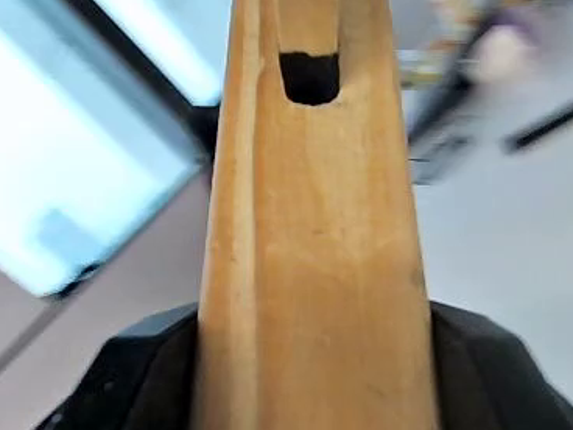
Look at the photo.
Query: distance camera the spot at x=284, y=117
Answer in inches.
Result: roughly 4.0 in
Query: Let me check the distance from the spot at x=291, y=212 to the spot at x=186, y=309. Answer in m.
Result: roughly 0.029 m
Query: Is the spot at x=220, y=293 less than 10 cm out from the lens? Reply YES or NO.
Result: YES
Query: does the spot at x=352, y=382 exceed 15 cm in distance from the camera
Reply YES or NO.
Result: NO
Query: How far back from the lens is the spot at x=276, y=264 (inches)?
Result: roughly 3.4 in
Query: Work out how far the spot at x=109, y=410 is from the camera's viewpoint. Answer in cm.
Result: roughly 6.2 cm
